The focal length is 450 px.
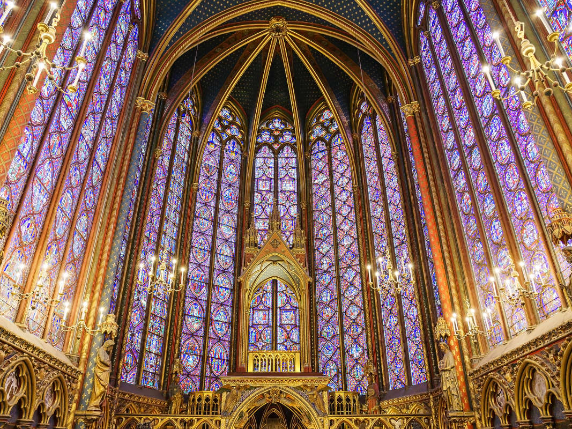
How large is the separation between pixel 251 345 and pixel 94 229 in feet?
25.1

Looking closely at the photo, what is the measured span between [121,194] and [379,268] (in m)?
9.18

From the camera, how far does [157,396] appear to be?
14.8 meters

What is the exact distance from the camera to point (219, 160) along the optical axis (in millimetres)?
21671

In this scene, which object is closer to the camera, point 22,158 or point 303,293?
point 22,158

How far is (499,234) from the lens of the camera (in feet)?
35.3

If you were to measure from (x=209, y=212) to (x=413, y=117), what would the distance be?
950cm

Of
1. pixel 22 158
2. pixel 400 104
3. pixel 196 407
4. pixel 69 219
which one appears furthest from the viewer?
pixel 400 104

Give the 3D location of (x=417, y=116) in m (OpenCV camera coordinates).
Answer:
(4.40, -3.29, 15.26)

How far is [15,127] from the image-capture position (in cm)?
790

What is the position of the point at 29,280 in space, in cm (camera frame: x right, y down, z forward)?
(-537, 138, 943)

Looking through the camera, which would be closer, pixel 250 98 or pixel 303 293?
pixel 303 293

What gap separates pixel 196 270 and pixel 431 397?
32.5 ft

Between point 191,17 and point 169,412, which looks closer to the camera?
point 169,412

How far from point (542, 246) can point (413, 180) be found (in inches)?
282

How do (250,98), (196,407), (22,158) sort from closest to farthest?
(22,158)
(196,407)
(250,98)

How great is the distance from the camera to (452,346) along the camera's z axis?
11.8 meters

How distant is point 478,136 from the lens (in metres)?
11.5

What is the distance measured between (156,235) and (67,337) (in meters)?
6.55

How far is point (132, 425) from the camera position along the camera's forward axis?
13.1 meters

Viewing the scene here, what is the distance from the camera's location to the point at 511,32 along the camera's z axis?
9.47m

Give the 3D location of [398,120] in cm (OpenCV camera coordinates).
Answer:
(440, -366, 1784)

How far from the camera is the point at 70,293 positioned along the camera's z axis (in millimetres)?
11298
